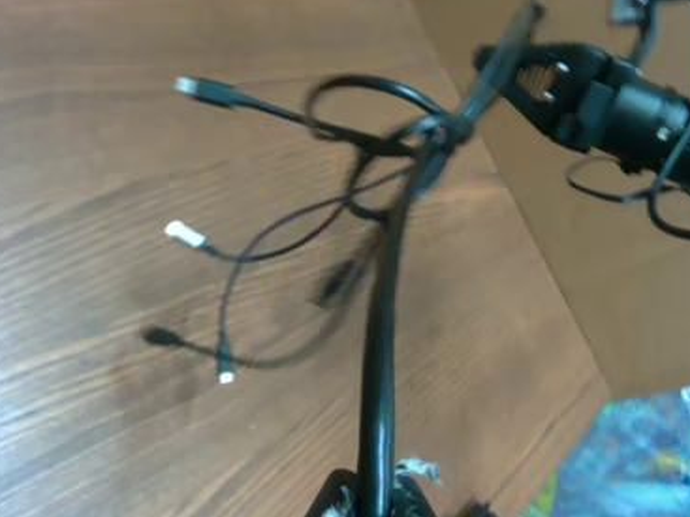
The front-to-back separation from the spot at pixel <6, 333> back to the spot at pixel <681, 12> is 30.0 cm.
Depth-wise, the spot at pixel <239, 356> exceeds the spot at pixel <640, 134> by 18.7 cm.
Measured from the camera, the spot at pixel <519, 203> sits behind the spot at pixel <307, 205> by 29.6 cm.
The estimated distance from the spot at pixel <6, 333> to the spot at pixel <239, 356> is 20.1 cm.
